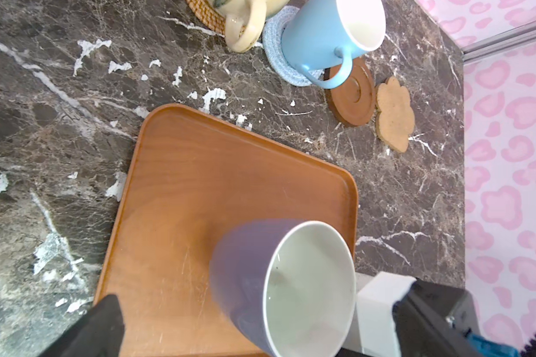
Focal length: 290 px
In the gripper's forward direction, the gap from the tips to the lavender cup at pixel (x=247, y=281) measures 7 cm.
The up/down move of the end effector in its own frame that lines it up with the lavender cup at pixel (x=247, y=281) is 8 cm down.
